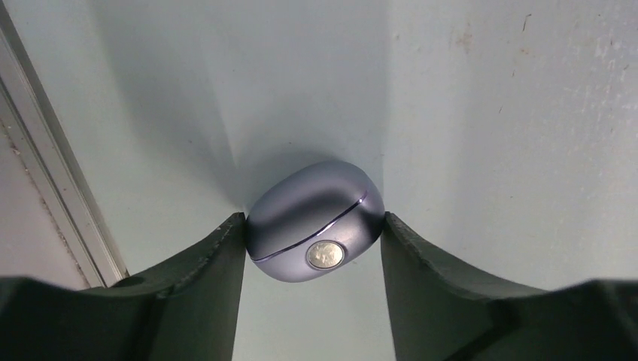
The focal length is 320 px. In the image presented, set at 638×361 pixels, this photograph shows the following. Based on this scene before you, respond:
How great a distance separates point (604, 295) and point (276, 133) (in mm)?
121

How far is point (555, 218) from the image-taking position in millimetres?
166

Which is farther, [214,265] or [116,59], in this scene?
[116,59]

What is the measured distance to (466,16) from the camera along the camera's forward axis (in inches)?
4.87

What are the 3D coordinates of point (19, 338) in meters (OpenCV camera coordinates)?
(-0.036, 0.019, 0.039)

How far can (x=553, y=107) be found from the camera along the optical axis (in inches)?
5.52

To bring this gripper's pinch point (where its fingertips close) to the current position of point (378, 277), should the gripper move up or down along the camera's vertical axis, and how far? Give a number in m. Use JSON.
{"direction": "down", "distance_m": 0.035}

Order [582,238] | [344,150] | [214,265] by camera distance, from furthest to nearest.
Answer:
[582,238] > [344,150] > [214,265]

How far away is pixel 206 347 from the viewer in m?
0.090

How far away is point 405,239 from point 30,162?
0.167 m

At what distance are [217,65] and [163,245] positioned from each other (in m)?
0.096

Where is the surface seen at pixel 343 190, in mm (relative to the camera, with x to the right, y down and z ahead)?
(9, 4, 131)

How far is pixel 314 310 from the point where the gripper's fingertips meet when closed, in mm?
68

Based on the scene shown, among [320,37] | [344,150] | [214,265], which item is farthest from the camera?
[344,150]

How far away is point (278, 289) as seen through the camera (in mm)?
180

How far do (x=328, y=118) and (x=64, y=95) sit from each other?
0.359 ft

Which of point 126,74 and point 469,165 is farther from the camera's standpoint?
point 469,165

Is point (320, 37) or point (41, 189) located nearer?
point (320, 37)

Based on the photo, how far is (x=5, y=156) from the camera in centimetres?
14.4

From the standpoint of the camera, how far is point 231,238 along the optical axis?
115 mm

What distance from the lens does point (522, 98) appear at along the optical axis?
0.453 feet

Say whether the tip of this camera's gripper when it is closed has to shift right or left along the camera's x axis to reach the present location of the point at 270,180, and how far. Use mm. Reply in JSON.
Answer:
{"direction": "left", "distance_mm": 22}

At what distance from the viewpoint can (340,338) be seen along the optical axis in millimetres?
199

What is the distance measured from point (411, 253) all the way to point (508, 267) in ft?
0.368

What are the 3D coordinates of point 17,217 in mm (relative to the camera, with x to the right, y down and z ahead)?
(-150, 18, 159)

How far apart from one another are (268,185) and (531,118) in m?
0.122

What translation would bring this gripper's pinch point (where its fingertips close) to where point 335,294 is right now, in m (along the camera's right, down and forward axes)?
(0.010, 0.045, 0.034)
